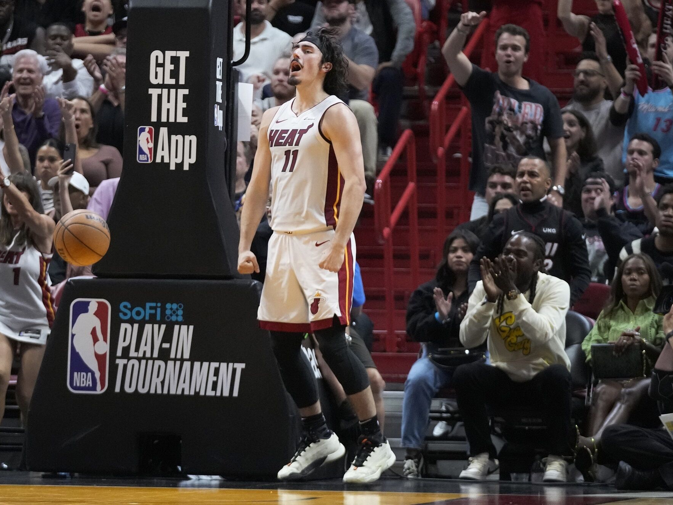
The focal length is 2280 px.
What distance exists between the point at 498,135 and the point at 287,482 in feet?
24.4

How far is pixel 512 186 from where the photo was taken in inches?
694

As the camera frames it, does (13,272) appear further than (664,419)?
Yes

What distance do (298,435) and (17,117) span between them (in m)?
9.54

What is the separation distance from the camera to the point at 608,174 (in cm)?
1851

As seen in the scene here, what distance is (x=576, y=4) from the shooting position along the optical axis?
24.9m

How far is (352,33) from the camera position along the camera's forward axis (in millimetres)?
20892

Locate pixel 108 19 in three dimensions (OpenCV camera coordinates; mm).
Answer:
(-2448, -2493, 24376)

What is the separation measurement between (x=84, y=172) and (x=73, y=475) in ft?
21.3

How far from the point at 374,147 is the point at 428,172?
2957mm

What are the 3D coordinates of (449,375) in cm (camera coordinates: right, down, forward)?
(76, 82, 1524)

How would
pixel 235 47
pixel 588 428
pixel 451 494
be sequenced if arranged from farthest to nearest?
pixel 235 47, pixel 588 428, pixel 451 494

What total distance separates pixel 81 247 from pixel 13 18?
43.1 ft

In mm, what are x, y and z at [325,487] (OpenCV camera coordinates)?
(-55, 1182, 11469)

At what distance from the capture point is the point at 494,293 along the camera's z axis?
13.9m

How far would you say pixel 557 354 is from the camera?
14.1 meters

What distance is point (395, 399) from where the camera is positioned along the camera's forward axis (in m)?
16.4

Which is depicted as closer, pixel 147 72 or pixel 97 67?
pixel 147 72

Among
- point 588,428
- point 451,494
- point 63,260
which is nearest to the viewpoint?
point 451,494

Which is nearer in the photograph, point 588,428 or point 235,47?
point 588,428

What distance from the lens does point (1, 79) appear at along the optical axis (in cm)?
2289

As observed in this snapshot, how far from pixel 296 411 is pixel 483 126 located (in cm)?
722

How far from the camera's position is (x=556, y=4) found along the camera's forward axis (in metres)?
25.0
